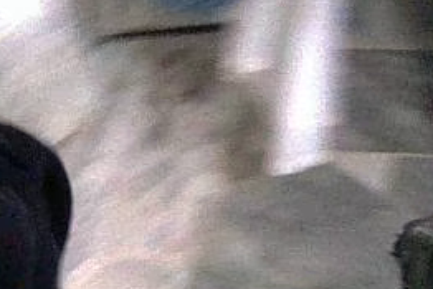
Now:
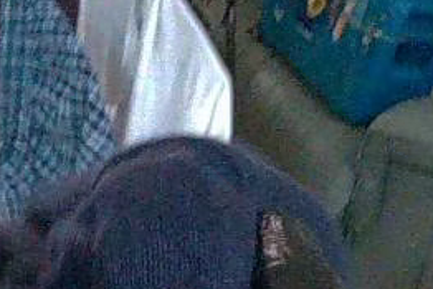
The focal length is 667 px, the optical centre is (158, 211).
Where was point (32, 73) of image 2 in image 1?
out of view
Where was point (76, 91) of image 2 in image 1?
out of view
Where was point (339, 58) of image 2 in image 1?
out of view
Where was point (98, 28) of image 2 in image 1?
out of view
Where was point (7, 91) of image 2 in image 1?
out of view
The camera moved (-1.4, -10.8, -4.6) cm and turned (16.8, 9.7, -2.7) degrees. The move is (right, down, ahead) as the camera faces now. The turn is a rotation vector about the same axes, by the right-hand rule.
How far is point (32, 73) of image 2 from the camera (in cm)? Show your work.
In image 1: out of view, so can't triangulate
Estimated depth ≈ 76.2 cm
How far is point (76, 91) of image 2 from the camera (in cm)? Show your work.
In image 1: out of view, so can't triangulate
Estimated depth ≈ 74.5 cm
